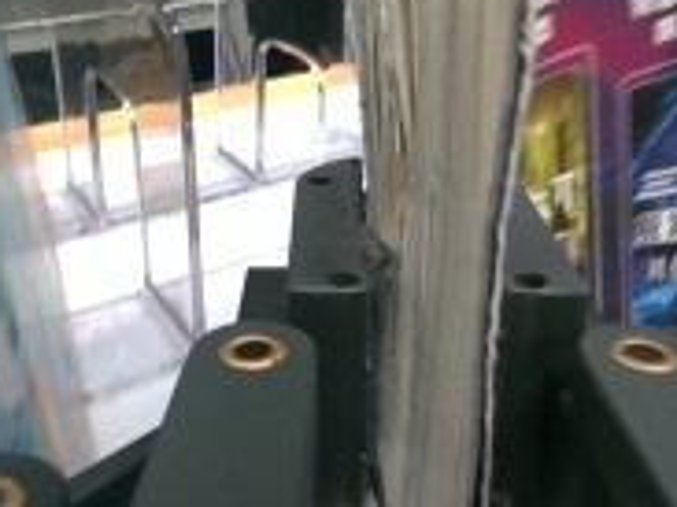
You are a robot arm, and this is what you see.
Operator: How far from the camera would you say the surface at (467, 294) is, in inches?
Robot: About 3.1 in.
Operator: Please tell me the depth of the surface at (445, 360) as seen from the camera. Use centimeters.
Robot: About 8.1 cm.
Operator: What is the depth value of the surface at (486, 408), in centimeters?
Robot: About 8.1 cm.
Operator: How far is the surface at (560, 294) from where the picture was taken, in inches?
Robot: About 3.1 in.
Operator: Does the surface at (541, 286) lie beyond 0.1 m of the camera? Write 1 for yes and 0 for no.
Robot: 0
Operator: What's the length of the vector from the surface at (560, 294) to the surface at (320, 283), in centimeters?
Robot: About 2.4 cm.
